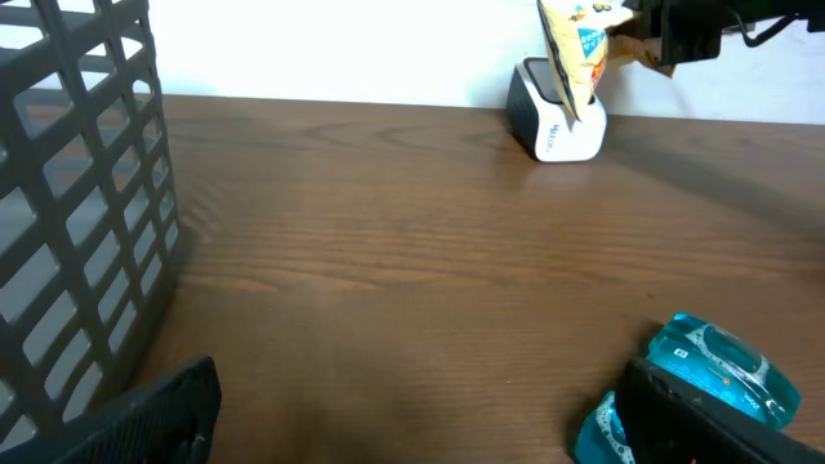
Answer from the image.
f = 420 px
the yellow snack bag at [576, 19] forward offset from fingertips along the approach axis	35.4 centimetres
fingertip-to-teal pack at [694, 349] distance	18.5 centimetres
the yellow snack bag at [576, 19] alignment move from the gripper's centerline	Right by 14.7 centimetres / up by 8.0 centimetres
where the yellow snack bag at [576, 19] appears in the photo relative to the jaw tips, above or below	Above
